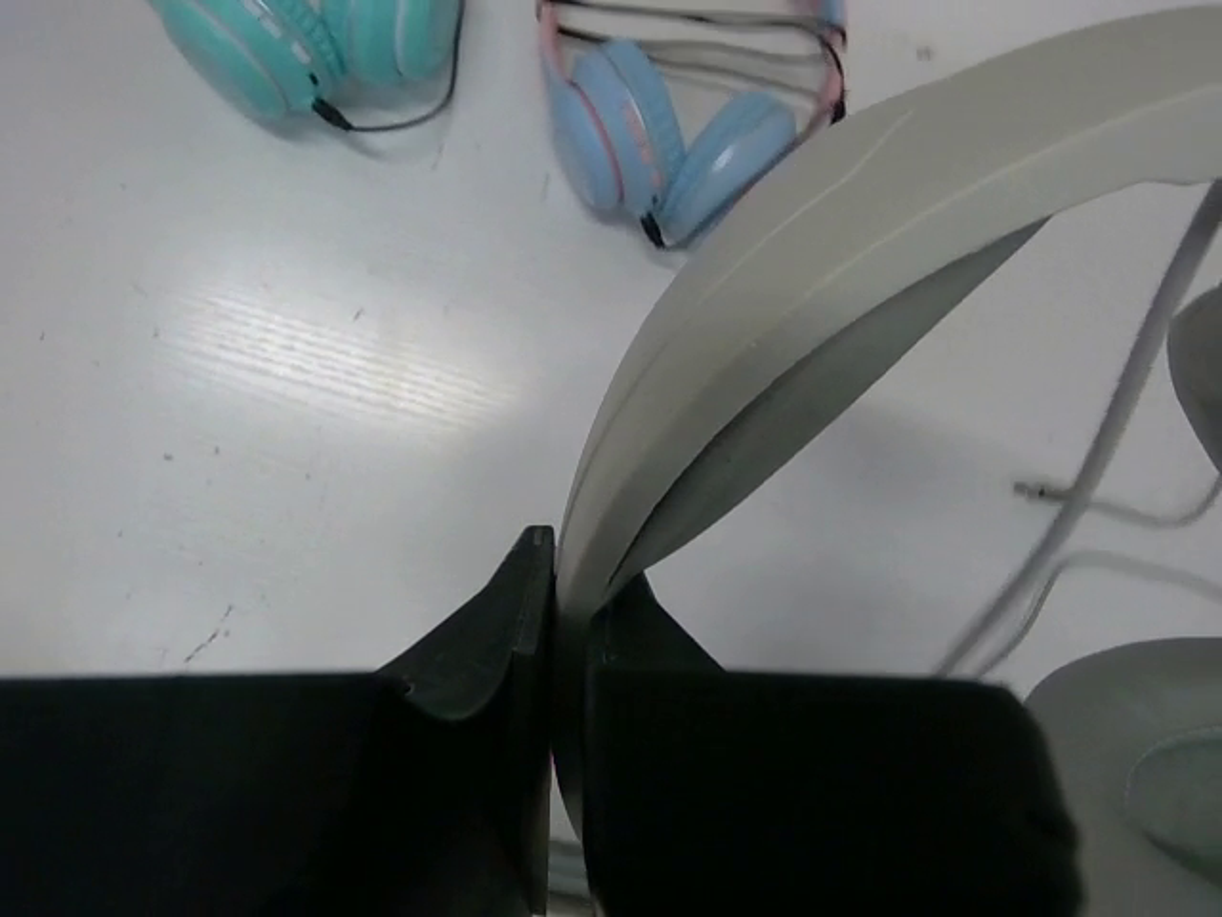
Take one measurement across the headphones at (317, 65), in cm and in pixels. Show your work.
Actual size ~ 12.3 cm
Opposite edges: (193, 65), (442, 65)
Size in pixels = 442 - 193 = 249 px
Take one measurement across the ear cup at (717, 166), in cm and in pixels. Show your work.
Actual size ~ 8.8 cm
Opposite edges: (660, 224), (781, 103)
Size in pixels = sqrt((781 - 660)**2 + (224 - 103)**2) = 171 px
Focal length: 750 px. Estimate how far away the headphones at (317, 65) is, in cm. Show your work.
Depth = focal length * actual size / size in pixels = 750 * 12.3 / 249 = 37.0 cm
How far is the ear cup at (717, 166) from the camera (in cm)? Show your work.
Depth = focal length * actual size / size in pixels = 750 * 8.8 / 171 = 38.6 cm
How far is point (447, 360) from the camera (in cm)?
44.0
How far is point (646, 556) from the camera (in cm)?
10.1
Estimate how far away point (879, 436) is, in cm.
48.8
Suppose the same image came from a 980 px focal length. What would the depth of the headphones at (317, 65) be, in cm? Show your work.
Depth = focal length * actual size / size in pixels = 980 * 12.3 / 249 = 48.4 cm
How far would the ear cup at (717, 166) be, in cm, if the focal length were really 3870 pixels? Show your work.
Depth = focal length * actual size / size in pixels = 3870 * 8.8 / 171 = 199.2 cm
